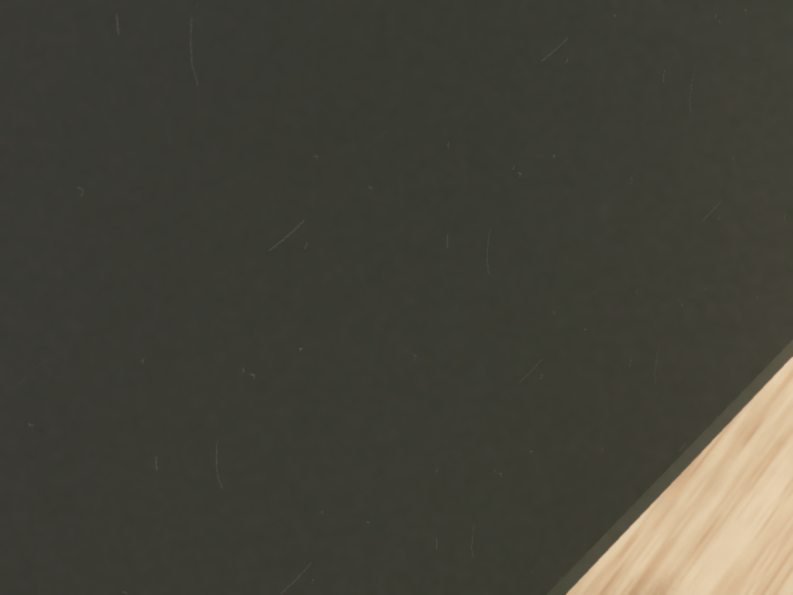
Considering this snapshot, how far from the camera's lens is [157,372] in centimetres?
34.5

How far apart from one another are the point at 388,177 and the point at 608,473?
201mm

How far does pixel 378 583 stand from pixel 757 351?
0.223 m

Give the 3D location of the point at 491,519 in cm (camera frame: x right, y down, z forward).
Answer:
(2.6, 6.1, 50.0)

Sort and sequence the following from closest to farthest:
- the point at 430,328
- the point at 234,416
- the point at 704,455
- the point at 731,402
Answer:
the point at 234,416, the point at 430,328, the point at 731,402, the point at 704,455

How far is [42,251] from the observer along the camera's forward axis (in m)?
0.305

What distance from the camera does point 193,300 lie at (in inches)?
13.63

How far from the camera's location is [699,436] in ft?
2.025

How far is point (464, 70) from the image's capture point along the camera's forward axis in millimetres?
396

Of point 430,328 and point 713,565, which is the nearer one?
point 430,328

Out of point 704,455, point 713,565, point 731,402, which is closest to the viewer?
point 731,402

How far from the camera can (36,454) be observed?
32.5 centimetres

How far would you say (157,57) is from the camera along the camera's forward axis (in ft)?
1.017

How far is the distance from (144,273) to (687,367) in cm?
28.7

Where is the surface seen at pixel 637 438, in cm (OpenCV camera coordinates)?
(7.5, 4.4, 56.9)

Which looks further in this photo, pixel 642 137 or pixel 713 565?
pixel 713 565

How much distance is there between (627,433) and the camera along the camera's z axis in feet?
1.837

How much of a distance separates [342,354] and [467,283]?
1.90 inches

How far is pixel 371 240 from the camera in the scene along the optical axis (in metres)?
0.391

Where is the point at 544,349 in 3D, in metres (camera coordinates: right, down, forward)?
(0.040, 0.014, 0.486)

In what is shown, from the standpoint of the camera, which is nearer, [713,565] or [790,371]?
[713,565]

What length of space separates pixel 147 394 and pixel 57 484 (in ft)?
0.081

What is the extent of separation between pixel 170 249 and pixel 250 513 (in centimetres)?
8.2
